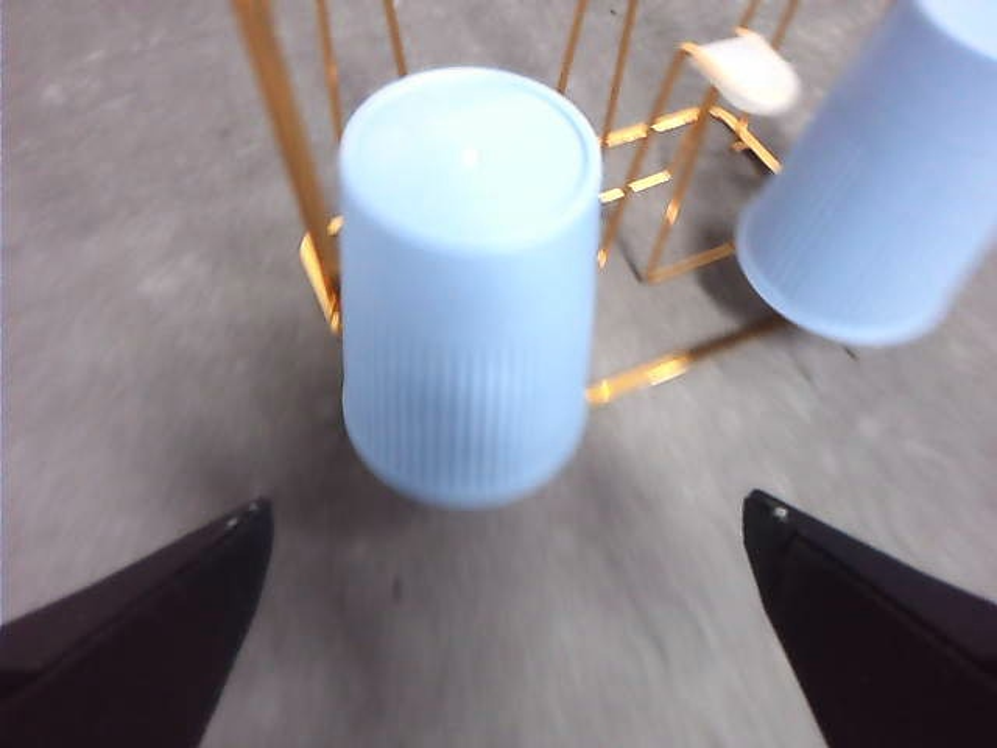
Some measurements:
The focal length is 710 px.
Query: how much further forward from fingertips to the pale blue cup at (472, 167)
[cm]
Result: 4.3cm.
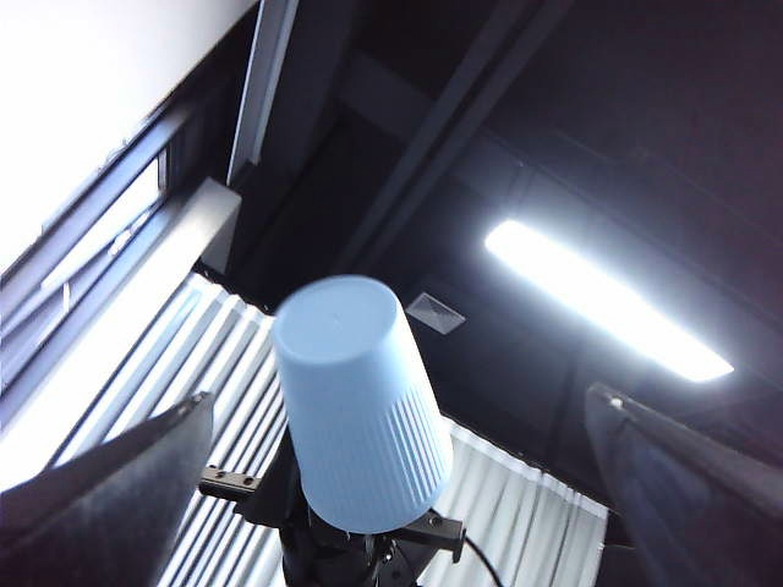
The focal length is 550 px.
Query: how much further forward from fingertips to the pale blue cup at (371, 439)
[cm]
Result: 9.2cm.
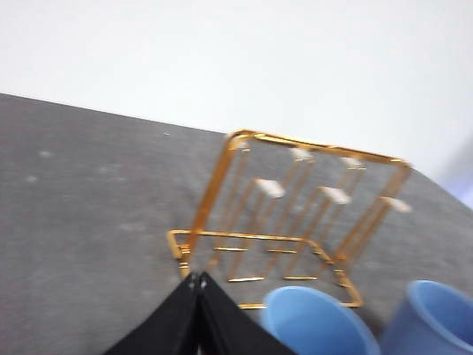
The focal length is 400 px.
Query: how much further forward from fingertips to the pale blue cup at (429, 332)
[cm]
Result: 16.2cm.
